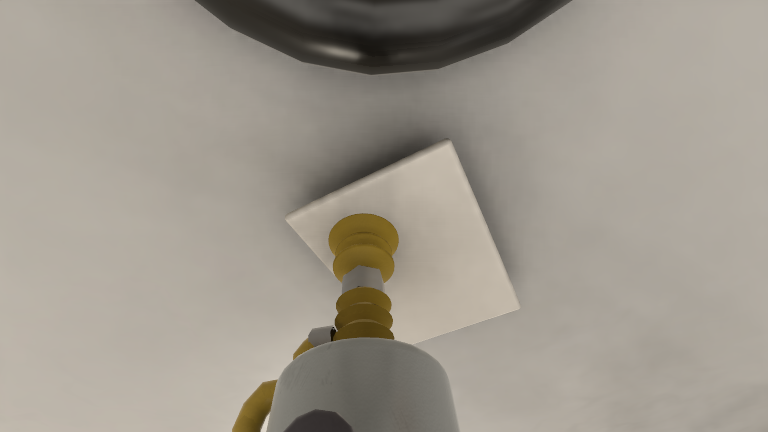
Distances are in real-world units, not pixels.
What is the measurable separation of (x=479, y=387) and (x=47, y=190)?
24.3cm

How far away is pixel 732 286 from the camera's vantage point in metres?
0.175

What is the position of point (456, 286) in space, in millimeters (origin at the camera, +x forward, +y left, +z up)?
(139, -29, -28)

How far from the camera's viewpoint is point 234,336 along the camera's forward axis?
7.10 inches

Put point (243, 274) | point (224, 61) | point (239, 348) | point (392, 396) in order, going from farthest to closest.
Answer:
point (239, 348)
point (243, 274)
point (224, 61)
point (392, 396)

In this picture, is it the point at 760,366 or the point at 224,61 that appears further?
the point at 760,366

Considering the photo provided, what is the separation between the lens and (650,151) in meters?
0.126

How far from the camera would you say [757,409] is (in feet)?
0.878

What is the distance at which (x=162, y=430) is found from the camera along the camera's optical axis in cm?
24.1

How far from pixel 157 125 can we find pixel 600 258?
186 millimetres

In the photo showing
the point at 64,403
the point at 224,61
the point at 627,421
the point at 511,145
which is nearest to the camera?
the point at 224,61

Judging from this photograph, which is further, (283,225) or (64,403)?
(64,403)

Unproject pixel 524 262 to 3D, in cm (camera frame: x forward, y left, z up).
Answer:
(15.8, -6.4, -2.1)

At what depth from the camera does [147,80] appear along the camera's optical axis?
0.103 m

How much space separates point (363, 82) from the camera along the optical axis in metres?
0.107

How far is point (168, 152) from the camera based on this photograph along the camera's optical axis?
0.117 metres

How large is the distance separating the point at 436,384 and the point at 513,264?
103 mm

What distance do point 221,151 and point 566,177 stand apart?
0.126 metres

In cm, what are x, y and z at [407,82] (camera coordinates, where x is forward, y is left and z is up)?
(10.7, -0.7, 4.2)

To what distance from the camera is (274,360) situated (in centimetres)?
19.5

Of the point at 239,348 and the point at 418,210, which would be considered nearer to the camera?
the point at 418,210

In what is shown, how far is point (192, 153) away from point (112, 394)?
0.187 meters

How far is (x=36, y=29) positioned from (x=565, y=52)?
0.150m
